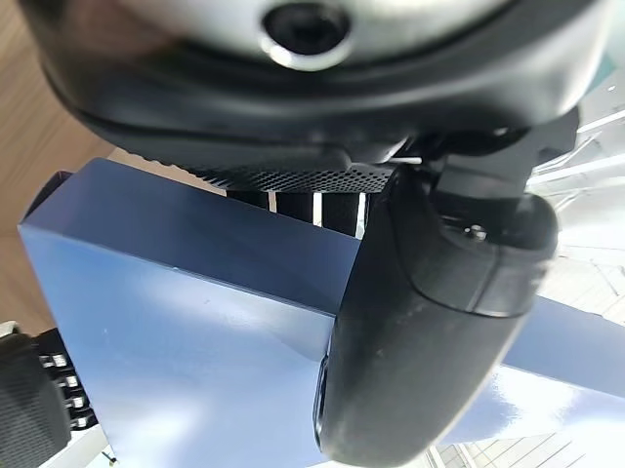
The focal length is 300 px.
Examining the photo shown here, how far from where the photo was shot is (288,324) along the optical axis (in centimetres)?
9.8

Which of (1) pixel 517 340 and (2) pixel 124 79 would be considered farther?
(1) pixel 517 340

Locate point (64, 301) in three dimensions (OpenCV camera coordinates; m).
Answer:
(-0.086, 0.019, 0.097)

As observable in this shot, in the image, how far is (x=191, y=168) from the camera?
0.073 metres

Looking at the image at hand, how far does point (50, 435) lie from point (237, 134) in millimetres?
203

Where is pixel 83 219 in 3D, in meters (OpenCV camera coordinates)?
(-0.073, -0.008, 0.089)

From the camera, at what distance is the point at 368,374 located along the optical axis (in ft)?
0.255

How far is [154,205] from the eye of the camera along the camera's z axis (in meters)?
0.098

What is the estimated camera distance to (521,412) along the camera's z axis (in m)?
0.132

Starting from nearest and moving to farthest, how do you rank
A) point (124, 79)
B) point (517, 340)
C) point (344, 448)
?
point (124, 79), point (344, 448), point (517, 340)

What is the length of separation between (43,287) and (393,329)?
0.353ft

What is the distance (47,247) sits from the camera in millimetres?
84

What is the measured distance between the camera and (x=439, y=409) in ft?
0.251

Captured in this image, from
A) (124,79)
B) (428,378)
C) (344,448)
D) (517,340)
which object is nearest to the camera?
(124,79)

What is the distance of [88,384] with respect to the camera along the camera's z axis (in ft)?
0.407

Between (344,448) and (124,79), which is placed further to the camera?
(344,448)

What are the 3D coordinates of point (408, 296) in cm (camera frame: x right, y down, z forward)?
(1.7, 1.1, 6.2)

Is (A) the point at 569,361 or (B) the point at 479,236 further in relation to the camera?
(A) the point at 569,361

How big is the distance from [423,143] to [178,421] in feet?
0.556

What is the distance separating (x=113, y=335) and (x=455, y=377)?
0.117m

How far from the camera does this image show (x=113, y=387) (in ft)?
0.419

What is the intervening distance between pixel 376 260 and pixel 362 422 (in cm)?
5.3

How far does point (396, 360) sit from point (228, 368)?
7.8cm
